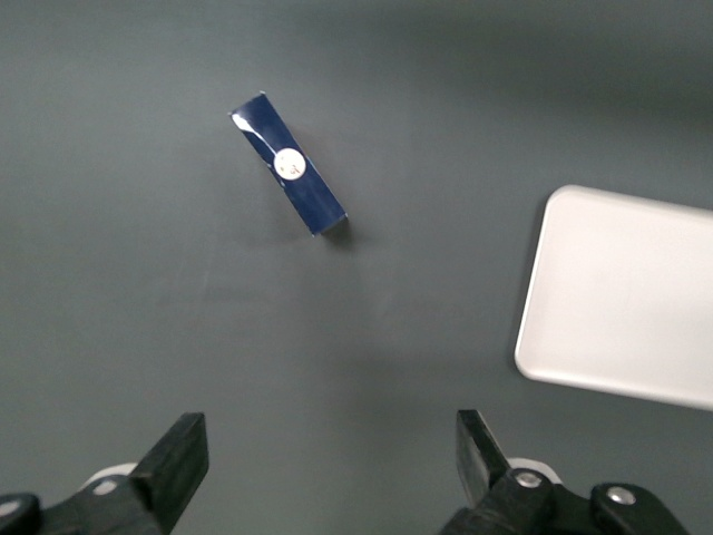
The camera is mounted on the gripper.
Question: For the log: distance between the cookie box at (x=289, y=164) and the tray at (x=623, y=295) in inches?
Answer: 19.4

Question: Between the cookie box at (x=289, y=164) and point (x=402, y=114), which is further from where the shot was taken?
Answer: point (x=402, y=114)

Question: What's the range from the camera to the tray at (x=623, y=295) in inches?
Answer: 23.9

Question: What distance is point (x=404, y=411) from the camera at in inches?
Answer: 24.0

